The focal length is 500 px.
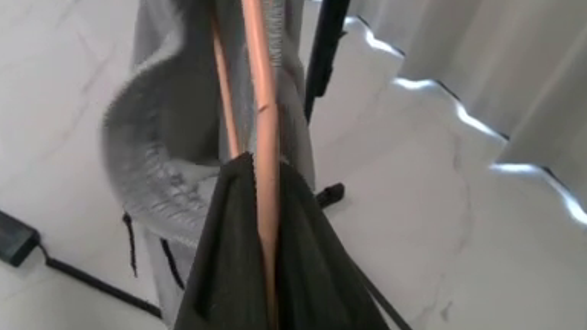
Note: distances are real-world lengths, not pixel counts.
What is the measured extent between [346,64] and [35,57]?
3.420ft

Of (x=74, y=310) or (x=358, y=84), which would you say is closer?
(x=74, y=310)

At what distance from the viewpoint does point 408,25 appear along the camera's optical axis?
1661 millimetres

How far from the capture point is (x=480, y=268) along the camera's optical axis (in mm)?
1310

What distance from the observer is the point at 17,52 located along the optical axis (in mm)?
1549

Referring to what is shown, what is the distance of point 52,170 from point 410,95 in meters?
1.130

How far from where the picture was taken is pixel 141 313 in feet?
3.614

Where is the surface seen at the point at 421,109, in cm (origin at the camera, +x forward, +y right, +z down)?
(164.1, 39.2, -17.4)

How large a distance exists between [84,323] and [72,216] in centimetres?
29.9

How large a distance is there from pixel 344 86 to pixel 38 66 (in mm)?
1005

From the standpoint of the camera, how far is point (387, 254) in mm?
1294

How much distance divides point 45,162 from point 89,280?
0.401 metres

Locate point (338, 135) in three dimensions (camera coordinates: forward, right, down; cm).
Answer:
(152.4, 12.8, -8.9)

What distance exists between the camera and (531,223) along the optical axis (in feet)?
4.654

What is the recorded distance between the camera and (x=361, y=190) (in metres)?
1.408

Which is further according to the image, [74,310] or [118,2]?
[118,2]

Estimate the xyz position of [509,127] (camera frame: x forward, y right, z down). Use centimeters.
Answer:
(152.5, 60.9, -10.6)

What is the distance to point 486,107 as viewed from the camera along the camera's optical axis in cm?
155.8

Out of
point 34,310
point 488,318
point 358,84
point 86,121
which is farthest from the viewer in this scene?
point 358,84

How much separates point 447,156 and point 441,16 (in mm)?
409

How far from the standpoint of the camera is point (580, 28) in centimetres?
126.7

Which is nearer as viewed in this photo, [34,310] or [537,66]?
[34,310]

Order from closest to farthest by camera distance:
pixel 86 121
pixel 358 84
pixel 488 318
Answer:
pixel 488 318, pixel 86 121, pixel 358 84
